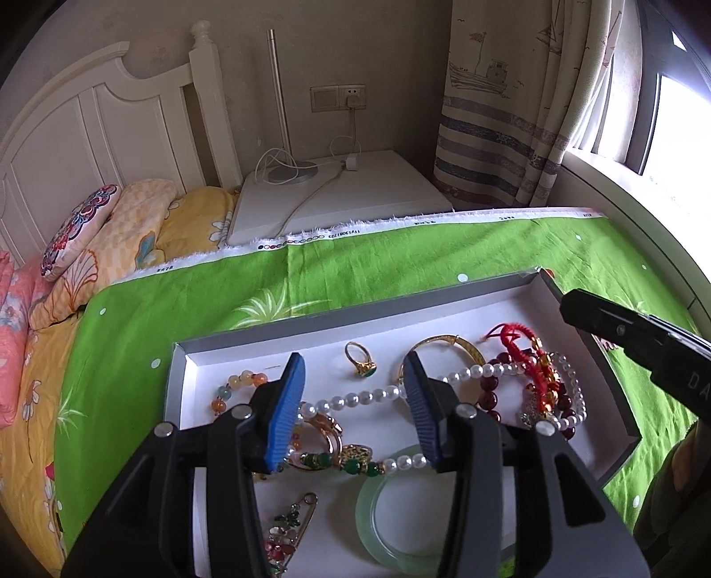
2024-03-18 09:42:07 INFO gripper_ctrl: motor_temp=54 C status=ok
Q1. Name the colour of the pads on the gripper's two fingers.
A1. Blue.

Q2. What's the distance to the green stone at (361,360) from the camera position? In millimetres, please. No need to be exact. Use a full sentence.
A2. From the look of it, the green stone at (361,360) is 177 mm from the camera.

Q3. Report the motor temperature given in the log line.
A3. The logged motor temperature is 54 C.

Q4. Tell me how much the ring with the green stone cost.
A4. Can't tell from the photo.

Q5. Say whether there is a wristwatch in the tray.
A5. No.

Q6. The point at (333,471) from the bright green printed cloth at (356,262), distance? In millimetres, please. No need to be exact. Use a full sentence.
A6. The straight-line distance between the point at (333,471) and the bright green printed cloth at (356,262) is 171 mm.

